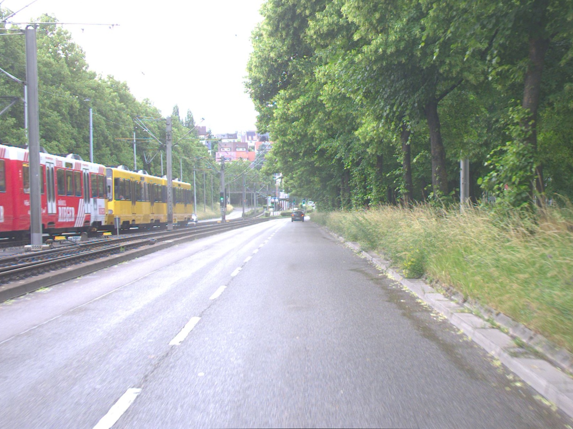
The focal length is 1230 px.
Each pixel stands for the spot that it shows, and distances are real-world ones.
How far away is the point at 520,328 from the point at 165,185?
6681cm

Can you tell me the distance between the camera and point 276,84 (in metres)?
39.1

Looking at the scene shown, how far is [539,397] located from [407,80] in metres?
20.5

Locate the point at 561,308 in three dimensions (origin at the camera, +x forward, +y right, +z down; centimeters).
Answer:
(1082, 243, 83)

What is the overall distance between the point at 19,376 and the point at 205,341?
301 centimetres

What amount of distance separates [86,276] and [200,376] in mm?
14048

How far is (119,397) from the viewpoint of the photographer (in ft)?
30.6

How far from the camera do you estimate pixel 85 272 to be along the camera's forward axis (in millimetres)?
24257

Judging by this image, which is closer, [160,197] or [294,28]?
[294,28]

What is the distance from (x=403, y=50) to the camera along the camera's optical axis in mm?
25741

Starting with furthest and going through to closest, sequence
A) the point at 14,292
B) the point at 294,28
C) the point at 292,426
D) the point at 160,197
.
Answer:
the point at 160,197
the point at 294,28
the point at 14,292
the point at 292,426

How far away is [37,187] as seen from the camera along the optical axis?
45.1 m

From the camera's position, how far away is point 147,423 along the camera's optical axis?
8.30m

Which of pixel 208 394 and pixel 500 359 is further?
pixel 500 359

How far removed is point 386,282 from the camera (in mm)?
22203

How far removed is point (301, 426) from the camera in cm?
823

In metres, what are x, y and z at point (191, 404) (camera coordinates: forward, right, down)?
(9.14, -0.71, 1.41)

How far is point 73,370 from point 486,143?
3867 cm

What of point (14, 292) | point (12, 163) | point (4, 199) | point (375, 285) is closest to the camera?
point (14, 292)

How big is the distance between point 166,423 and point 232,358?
3.28 m

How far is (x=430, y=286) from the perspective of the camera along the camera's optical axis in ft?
64.3

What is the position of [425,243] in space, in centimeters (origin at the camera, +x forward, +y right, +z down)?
(2342, 267, 55)

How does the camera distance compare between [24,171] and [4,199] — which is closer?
[4,199]
